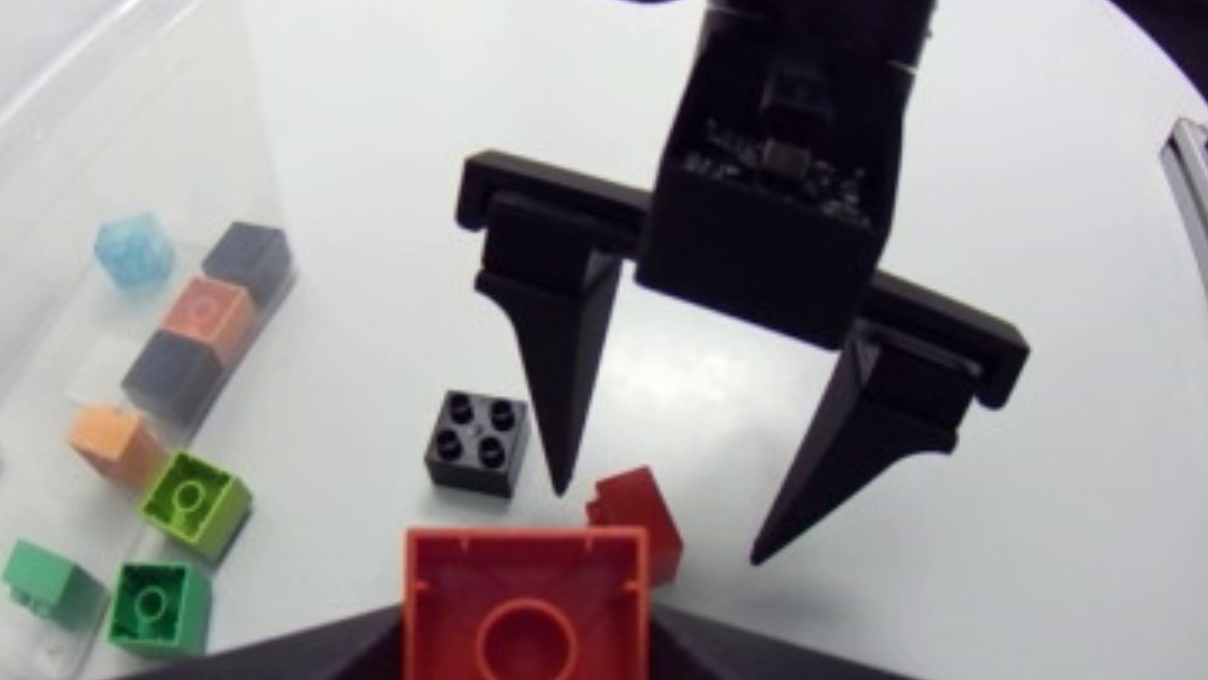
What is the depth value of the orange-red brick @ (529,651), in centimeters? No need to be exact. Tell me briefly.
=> From the lens, the orange-red brick @ (529,651) is about 10 cm away.
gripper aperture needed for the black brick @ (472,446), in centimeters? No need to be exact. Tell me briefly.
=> The real-world width of the black brick @ (472,446) is close to 3 cm.
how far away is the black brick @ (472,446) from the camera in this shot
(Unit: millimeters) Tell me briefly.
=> In this image, the depth of the black brick @ (472,446) is roughly 276 mm.
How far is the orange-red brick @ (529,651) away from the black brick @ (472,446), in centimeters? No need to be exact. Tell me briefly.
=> The 3D distance between the orange-red brick @ (529,651) and the black brick @ (472,446) comes to 18 cm.
